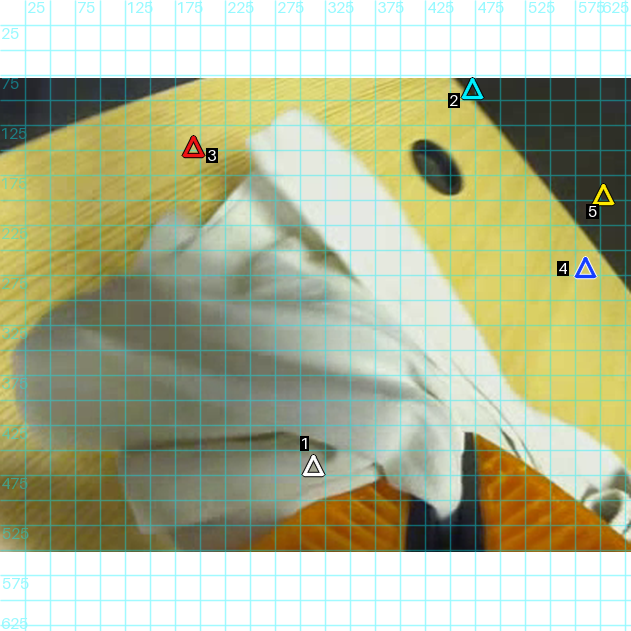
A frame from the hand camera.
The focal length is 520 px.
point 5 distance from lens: 417 mm.
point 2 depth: 430 mm.
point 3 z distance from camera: 275 mm.
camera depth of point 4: 444 mm.
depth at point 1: 123 mm.
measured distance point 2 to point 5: 177 mm.
